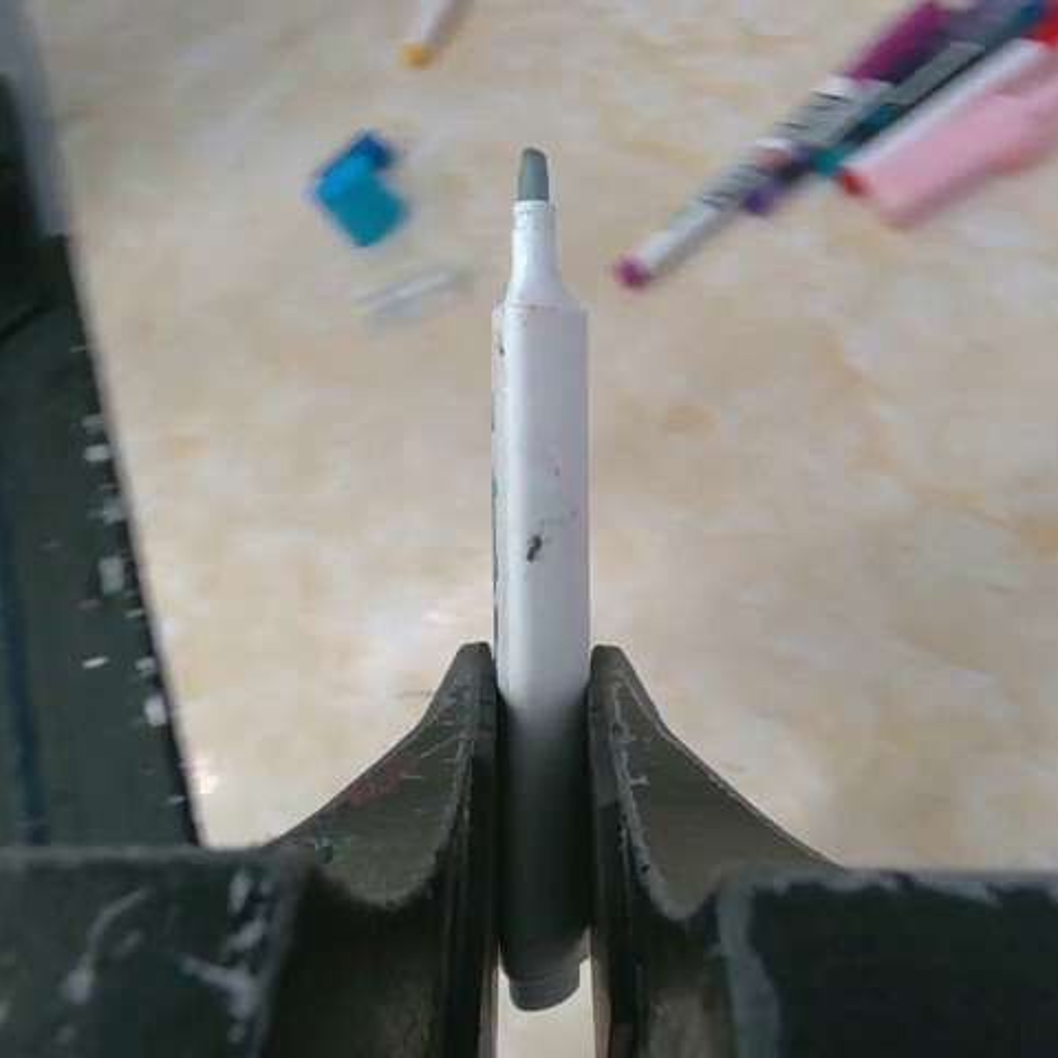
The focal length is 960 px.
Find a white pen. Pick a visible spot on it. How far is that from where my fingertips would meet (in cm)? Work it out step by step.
Where the fingertips would meet: at (554, 667), depth ≈ 14.9 cm
White pen: at (536, 358), depth ≈ 11.7 cm
Forward = object depth - fingertip depth = 11.7 - 14.9 = -3.2 cm
Right of the fingertips ≈ -0.1 cm
Down from the fingertips ≈ -4.2 cm
Distance = √(forward² + right² + down²) = √((-3.2)² + (-0.1)² + (-4.2)²) = 5.3 cm
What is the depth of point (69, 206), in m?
0.480
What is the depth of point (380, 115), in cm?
41.4
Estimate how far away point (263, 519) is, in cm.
35.8
